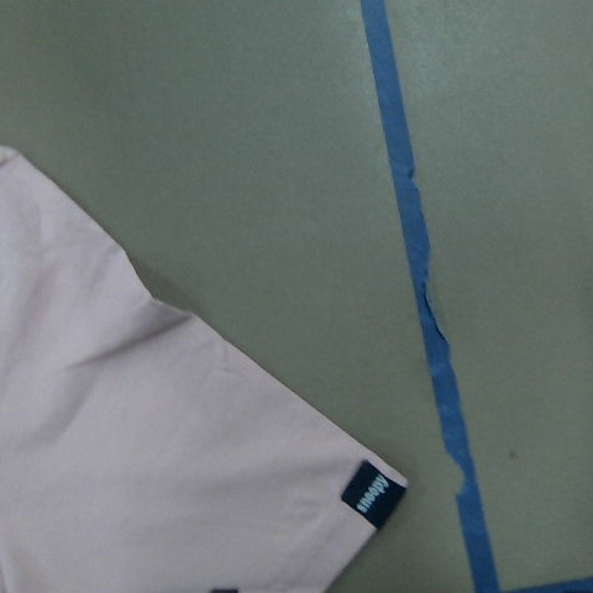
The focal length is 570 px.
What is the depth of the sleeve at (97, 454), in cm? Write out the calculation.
Real size ≈ 13.3 cm
Opposite edges: (3, 568), (206, 326)
Size in the image = √((206 - 3)² + (568 - 326)²) = 316 px
Depth = focal length · real size / size in the image = 570 · 13.3 / 316 = 24.0 cm
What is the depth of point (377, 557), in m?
0.23
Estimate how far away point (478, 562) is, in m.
0.23
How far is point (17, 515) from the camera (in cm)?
24.0
